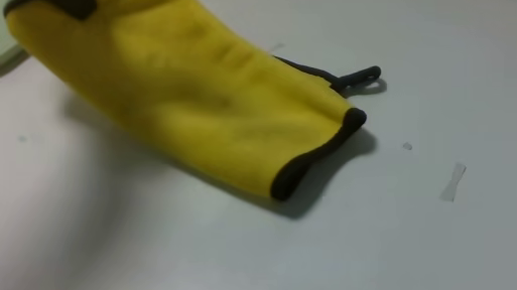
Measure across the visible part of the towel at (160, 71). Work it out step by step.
Actual span: about 12.2 cm
Edge pixels: (129, 131), (198, 1)
Apparent span = sqrt((198 - 129)^2 + (131 - 1)^2) = 147 px
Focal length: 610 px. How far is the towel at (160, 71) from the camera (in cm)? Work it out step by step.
Distance from the camera = focal length * actual span / apparent span = 610 * 12.2 / 147 = 50.6 cm
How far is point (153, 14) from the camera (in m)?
0.49
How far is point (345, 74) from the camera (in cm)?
57.1
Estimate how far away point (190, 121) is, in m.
0.50
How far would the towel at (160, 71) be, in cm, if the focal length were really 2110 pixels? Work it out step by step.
Distance from the camera = focal length * actual span / apparent span = 2110 * 12.2 / 147 = 175.1 cm
